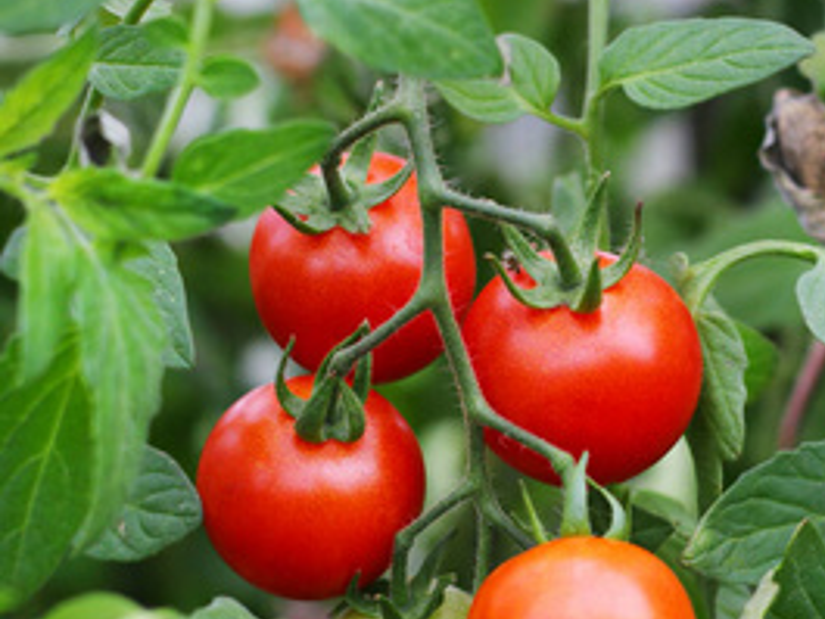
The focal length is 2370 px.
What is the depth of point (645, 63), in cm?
39.4
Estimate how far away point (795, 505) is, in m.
0.39
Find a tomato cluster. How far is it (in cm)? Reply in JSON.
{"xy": [359, 493], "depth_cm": 37.7}
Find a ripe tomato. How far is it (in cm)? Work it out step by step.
Position in the image: (589, 374)
Opposite edges: (474, 365), (698, 384)
Size in the image = √((698 − 474)² + (384 − 365)²) = 225 px
Actual size ≈ 3.6 cm
Depth = focal length × actual size ÷ size in the image = 2370 × 3.6 ÷ 225 = 37.9 cm
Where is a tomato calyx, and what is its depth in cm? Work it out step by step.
Position in the image: (580, 247)
Opposite edges: (509, 287), (639, 228)
Size in the image = √((639 − 509)² + (287 − 228)²) = 143 px
Actual size ≈ 2.3 cm
Depth = focal length × actual size ÷ size in the image = 2370 × 2.3 ÷ 143 = 38.1 cm
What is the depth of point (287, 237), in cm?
38.9
